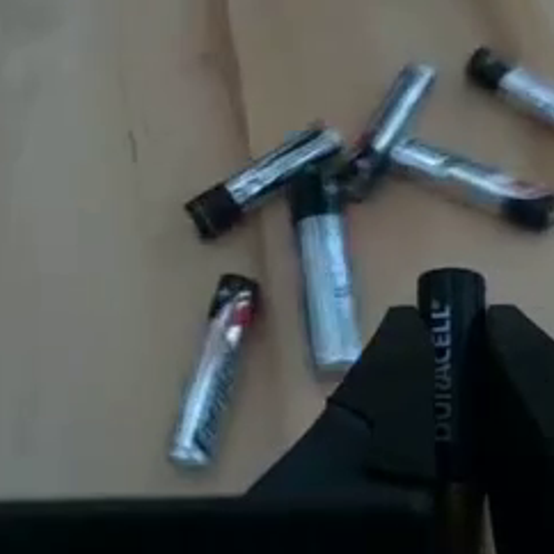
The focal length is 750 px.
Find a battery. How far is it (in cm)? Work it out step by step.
Location: (236, 291)
Edges: (185, 465), (243, 277)
Span in pixels = sqrt((243 - 185)^2 + (465 - 277)^2) = 197 px
Actual span: about 4.3 cm
Depth = focal length * actual span / span in pixels = 750 * 4.3 / 197 = 16.4 cm
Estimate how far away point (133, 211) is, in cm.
19.3
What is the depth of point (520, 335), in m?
0.093
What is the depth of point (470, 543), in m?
0.086
